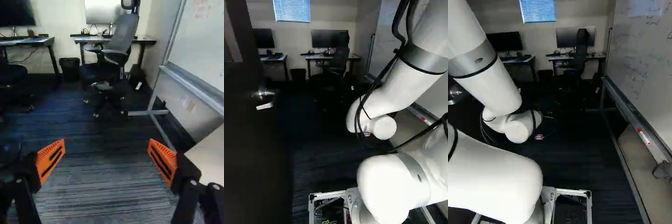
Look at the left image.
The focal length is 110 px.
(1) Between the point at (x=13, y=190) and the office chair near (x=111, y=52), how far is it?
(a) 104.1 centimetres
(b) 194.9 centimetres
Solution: (a)
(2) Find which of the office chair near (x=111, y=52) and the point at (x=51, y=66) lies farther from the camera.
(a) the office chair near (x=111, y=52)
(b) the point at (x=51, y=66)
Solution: (b)
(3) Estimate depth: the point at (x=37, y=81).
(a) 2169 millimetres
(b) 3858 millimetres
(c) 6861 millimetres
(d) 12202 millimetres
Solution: (a)
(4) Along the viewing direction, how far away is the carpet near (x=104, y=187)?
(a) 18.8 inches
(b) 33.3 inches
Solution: (b)
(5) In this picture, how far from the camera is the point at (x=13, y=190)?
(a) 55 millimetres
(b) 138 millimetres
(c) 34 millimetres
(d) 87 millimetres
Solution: (d)
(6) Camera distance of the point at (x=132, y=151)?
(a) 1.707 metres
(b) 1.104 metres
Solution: (b)
